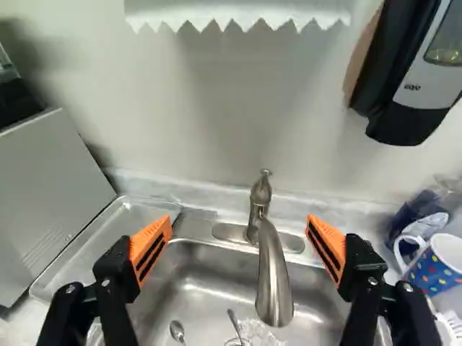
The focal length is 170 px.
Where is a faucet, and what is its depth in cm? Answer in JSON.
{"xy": [273, 302], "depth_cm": 22.0}
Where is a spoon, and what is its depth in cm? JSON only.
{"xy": [177, 331], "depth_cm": 49.5}
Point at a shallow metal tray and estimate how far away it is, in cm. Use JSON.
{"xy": [127, 215], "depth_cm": 56.4}
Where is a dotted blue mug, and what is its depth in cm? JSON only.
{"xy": [430, 272], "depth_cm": 33.2}
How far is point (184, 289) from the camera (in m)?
0.568
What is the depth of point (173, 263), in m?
0.519
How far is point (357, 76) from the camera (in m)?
0.300
